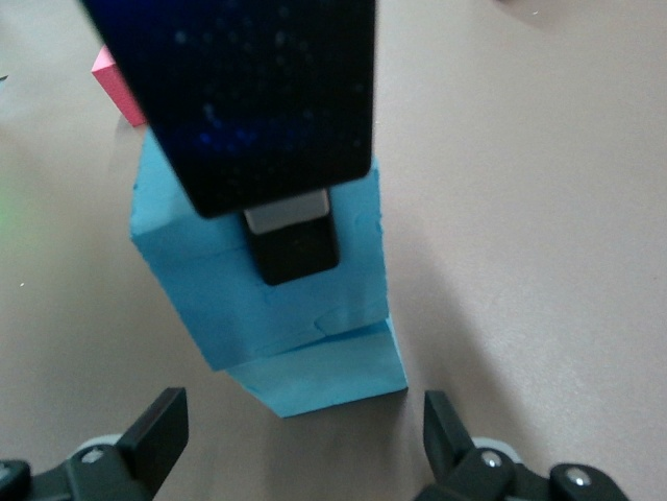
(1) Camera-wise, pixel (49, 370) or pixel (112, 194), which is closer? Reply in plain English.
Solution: Pixel (49, 370), I think.
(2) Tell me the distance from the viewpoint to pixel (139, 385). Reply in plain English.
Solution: 8.8 in, roughly.
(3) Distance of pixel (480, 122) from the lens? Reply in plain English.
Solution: Around 11.1 in.
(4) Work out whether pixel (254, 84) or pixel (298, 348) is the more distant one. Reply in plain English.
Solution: The more distant is pixel (298, 348).
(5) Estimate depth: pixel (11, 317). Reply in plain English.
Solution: That's 11.2 in.
